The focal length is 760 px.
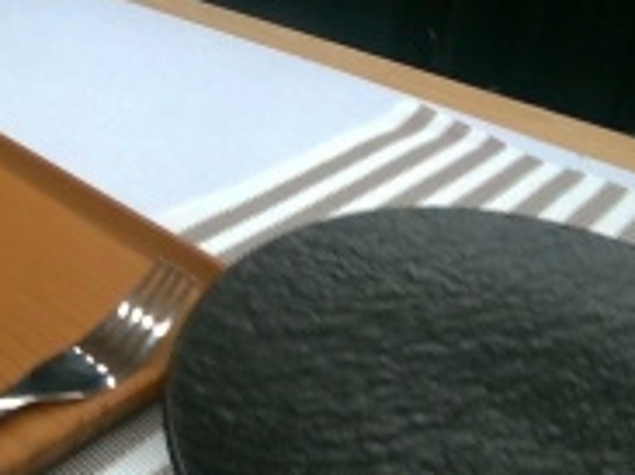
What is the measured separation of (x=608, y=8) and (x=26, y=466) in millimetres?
1979

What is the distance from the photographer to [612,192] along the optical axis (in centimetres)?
39.1

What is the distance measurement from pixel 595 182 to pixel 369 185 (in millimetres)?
120

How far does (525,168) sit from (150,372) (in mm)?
248

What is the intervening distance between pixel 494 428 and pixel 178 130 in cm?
25.0

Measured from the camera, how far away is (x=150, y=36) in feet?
1.798

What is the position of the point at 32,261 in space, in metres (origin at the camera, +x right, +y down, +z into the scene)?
(-0.113, 0.010, 0.291)

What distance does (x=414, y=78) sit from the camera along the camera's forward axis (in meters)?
0.545

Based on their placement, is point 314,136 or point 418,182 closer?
point 418,182

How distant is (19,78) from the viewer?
457mm

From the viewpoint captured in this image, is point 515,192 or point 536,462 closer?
point 536,462

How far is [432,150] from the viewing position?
1.358 feet

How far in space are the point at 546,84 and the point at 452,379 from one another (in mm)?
1953

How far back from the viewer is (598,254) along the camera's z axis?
0.296m

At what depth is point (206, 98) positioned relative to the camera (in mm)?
453

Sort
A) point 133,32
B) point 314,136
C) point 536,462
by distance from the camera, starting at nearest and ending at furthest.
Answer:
1. point 536,462
2. point 314,136
3. point 133,32

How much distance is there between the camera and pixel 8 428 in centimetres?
21.7

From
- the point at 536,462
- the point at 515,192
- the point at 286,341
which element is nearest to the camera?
the point at 536,462

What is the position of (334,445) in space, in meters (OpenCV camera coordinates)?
(0.005, 0.059, 0.215)

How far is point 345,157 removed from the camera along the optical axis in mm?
400

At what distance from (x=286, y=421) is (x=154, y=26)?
424 millimetres

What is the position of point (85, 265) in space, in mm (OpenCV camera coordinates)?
(-92, 11, 293)

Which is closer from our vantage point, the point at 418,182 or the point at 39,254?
the point at 39,254
